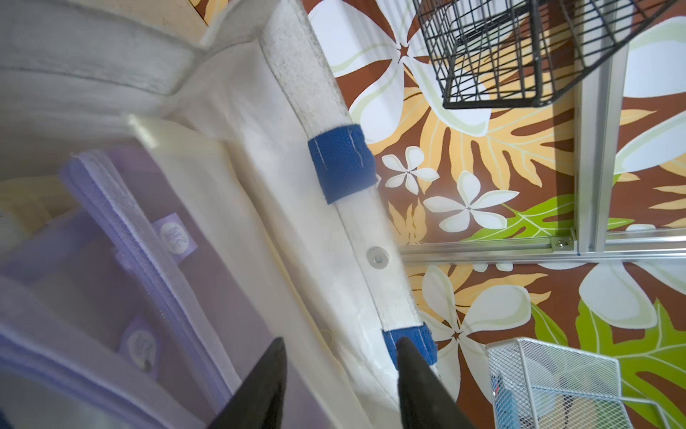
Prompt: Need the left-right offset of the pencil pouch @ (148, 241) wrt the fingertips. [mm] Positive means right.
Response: -74

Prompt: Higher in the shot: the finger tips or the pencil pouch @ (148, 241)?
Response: the pencil pouch @ (148, 241)

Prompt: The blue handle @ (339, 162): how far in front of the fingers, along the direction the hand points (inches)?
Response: 3

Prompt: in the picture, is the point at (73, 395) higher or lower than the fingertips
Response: lower

